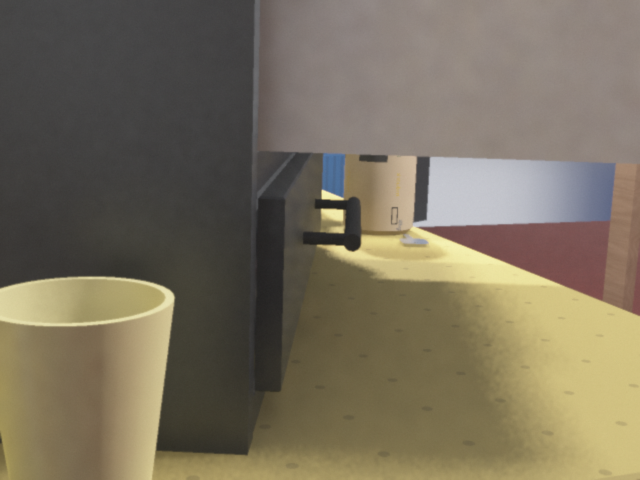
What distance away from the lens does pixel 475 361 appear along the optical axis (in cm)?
49.3

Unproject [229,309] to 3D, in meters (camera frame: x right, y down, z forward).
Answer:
(-0.038, 0.029, 0.350)

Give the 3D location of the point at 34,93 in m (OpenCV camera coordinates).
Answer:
(-0.114, -0.058, 0.337)

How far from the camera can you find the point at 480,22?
35.2cm

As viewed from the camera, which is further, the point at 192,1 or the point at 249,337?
the point at 249,337

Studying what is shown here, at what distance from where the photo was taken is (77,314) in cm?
32.3

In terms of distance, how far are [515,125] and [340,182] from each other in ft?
8.503

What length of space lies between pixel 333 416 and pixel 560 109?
0.579 ft

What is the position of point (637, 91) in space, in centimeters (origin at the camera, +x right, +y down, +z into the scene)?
(13.3, -6.2, 35.4)

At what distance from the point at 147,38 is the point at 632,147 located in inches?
8.12

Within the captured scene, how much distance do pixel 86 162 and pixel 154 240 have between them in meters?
0.042

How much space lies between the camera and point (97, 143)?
0.339m

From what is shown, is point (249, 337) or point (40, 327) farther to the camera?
point (249, 337)

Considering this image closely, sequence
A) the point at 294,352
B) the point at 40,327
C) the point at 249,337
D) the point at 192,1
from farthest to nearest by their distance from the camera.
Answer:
1. the point at 294,352
2. the point at 249,337
3. the point at 192,1
4. the point at 40,327

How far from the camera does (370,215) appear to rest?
875mm

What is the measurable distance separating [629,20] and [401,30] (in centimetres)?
9.4

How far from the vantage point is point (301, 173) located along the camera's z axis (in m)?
0.473

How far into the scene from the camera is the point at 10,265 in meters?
0.351

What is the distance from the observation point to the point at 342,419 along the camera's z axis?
403mm

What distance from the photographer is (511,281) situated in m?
0.696

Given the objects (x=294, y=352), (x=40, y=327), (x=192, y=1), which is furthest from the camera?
(x=294, y=352)

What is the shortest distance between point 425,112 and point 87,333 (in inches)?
6.80

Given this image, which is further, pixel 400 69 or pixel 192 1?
pixel 400 69
